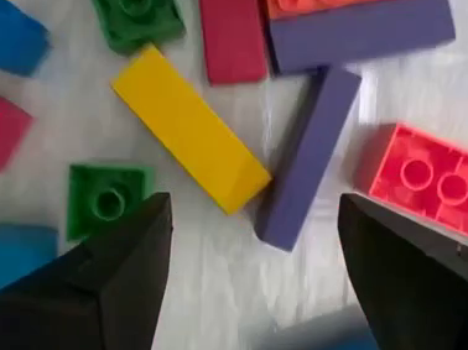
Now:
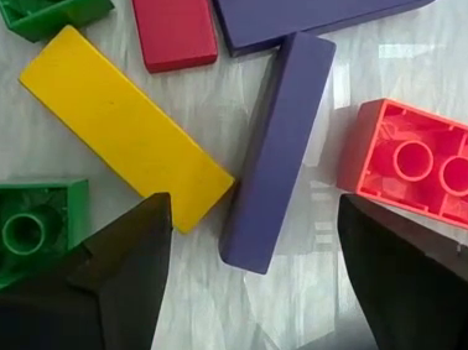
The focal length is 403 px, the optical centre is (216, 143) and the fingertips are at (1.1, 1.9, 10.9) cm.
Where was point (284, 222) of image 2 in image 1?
[309, 214]
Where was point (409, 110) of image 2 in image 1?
[416, 134]
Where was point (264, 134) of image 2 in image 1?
[298, 144]
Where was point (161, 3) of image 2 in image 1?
[226, 33]
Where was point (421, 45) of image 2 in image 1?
[435, 76]
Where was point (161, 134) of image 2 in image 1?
[217, 136]
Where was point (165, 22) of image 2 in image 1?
[227, 48]
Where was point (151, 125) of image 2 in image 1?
[211, 127]
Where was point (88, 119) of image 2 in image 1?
[161, 120]
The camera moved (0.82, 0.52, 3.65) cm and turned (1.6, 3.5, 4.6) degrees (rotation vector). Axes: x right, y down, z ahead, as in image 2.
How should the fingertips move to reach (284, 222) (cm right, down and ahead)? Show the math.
Same point in image 1: (309, 214)
Lens distortion: small
With the camera's turn undone = (309, 214) rotated by (-1.6, -3.5, -4.6) degrees = (290, 218)
Disparity in x = 290 − 284 = 6 px, too small to triangulate
Depth ≈ 14.9 cm
Right of the camera = (x − centre x) × depth / focal length = (284 − 216) × 14.9 / 403 = 2.5 cm
Down from the camera = (y − centre y) × depth / focal length = (222 − 143) × 14.9 / 403 = 2.9 cm
Offset = (right, down, depth) − fingertips = (2.5, 2.9, 14.9) − (1.1, 1.9, 10.9) = (1.4, 1.0, 4.0) cm
Would closing now pinch that exact spot? no
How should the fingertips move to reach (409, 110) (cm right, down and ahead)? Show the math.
Same point in image 1: (416, 134)
Lens distortion: small
With the camera's turn undone = (416, 134) rotated by (-1.6, -3.5, -4.6) degrees = (385, 131)
Disparity in x = 385 − 409 = -24 px
Pixels from centre = 385 − 216 = 169 px
Depth = (focal length × move right − pixels from centre × move ahead) / disparity = (403 × 0.82 − 169 × 3.65) / (-24) = (330.46 − 616.85) / (-24) = -286.39 / (-24) = 11.9 cm
Right of the camera = (x − centre x) × depth / focal length = (409 − 216) × 11.9 / 403 = 5.7 cm
Down from the camera = (y − centre y) × depth / focal length = (110 − 143) × 11.9 / 403 = -1.0 cm
Offset = (right, down, depth) − fingertips = (5.7, -1.0, 11.9) − (1.1, 1.9, 10.9) = (4.6, -2.9, 1.0) cm
Would closing now pinch that exact spot? no
